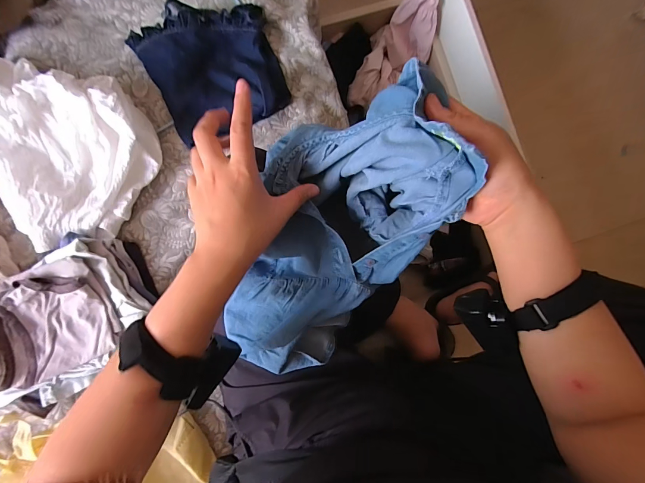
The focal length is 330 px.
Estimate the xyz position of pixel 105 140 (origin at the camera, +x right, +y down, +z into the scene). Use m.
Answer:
(-0.329, -0.153, 0.521)

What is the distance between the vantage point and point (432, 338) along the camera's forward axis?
562mm

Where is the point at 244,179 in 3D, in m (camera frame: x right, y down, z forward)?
(-0.069, -0.055, 0.301)

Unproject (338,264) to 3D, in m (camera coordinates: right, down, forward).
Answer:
(0.017, 0.026, 0.352)

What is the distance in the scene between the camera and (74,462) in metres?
0.243

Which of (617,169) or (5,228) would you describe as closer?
(5,228)

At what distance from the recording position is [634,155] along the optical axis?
4.345ft

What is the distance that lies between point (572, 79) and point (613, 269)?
0.869 m

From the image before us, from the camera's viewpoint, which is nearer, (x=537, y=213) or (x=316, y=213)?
(x=537, y=213)

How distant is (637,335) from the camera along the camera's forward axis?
1.273ft

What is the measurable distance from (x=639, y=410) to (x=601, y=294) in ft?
0.678

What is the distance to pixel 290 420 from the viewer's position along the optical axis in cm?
38.6

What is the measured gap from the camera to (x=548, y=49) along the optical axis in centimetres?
149.4

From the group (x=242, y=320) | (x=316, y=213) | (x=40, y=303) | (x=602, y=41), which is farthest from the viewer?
(x=602, y=41)

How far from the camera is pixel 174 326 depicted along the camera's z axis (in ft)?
0.874

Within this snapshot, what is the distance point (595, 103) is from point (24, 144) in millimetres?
1926

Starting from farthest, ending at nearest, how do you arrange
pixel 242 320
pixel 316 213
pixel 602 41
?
pixel 602 41
pixel 242 320
pixel 316 213

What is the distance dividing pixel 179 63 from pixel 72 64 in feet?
0.650

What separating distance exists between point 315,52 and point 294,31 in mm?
46

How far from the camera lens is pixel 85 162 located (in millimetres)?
528

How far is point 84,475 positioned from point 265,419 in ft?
0.644

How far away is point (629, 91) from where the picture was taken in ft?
4.333
